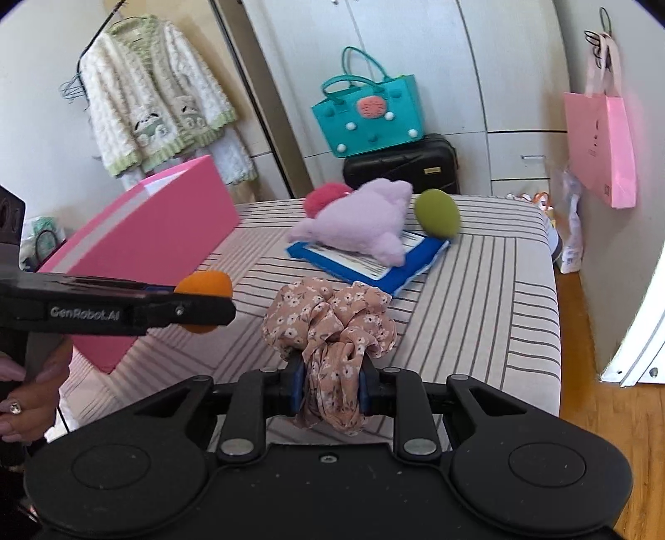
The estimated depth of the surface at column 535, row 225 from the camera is 0.242 m.
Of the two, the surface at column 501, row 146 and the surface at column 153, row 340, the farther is the surface at column 501, row 146.
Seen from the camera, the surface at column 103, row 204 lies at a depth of 1.262 m.
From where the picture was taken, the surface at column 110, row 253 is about 0.258 m away.
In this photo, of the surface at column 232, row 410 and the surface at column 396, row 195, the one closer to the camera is the surface at column 232, row 410.
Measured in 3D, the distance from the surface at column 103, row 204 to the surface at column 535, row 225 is 1.746 m.
